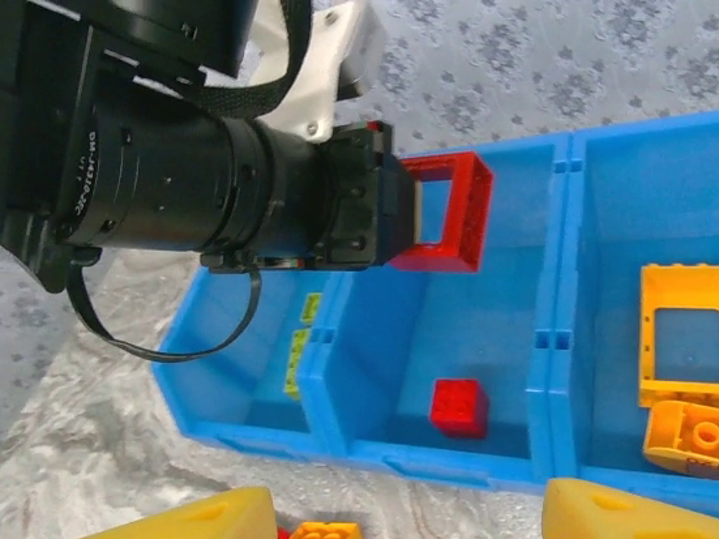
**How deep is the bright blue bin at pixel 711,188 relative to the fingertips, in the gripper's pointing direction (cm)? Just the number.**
29.1

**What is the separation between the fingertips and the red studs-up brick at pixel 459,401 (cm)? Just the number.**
27.1

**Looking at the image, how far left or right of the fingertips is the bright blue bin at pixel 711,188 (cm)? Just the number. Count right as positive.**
21.9

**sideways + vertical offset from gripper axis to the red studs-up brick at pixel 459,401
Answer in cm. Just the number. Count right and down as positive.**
[4.0, 13.7]

